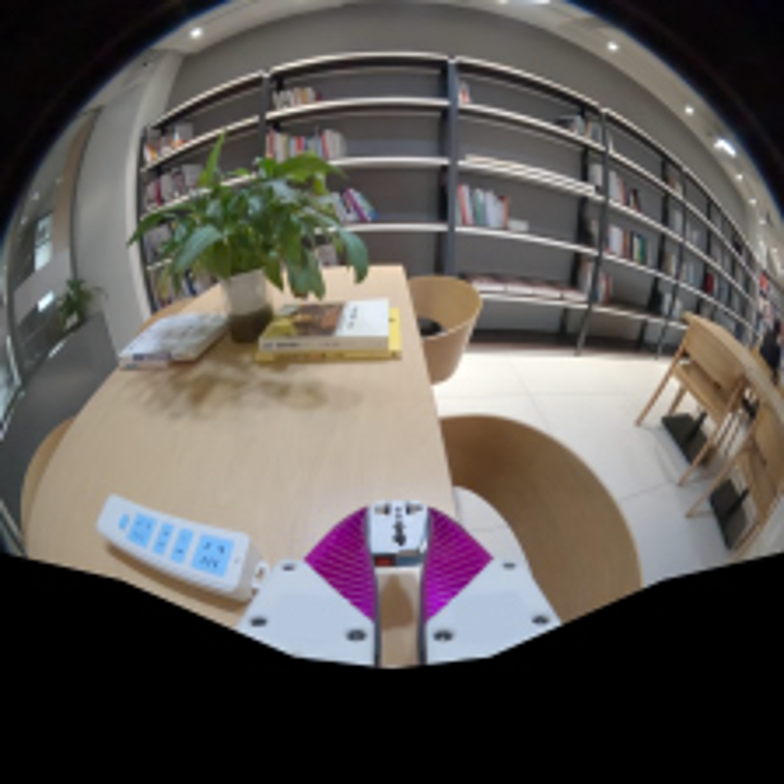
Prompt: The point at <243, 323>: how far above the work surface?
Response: about 0.04 meters

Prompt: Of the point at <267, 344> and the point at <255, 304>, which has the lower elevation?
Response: the point at <267, 344>

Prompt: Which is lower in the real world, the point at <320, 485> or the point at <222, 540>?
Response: the point at <320, 485>

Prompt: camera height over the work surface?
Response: about 0.24 meters

